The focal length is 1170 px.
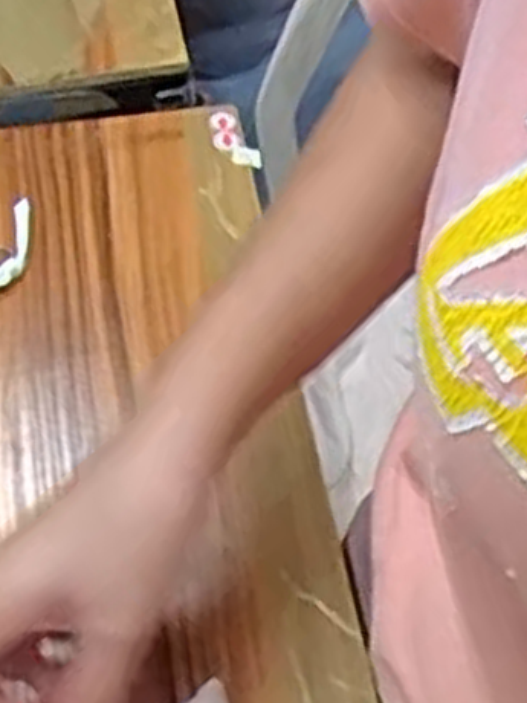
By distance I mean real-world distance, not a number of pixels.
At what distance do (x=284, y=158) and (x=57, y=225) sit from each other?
0.38 meters

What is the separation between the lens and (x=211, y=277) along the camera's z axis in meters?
0.59

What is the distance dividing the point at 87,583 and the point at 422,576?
0.356ft

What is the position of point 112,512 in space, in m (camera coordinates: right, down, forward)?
(-0.051, 0.053, 0.399)

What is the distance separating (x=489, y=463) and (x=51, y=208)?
1.336 ft

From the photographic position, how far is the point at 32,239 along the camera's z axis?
1.952ft

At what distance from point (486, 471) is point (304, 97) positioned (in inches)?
29.28

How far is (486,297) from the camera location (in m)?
0.24

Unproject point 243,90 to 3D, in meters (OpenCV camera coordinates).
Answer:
(-0.024, -0.309, 1.369)

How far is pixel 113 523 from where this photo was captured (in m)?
0.40

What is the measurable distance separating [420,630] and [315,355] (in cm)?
10.4

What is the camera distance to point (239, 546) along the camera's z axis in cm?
51.3

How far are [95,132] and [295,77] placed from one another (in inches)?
13.19

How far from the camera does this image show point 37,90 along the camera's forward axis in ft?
2.15

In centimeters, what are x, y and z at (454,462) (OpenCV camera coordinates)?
(4.2, 2.4, 26.4)

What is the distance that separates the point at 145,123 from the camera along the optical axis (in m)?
0.66

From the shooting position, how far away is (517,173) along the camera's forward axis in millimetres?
237

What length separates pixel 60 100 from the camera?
0.66 m
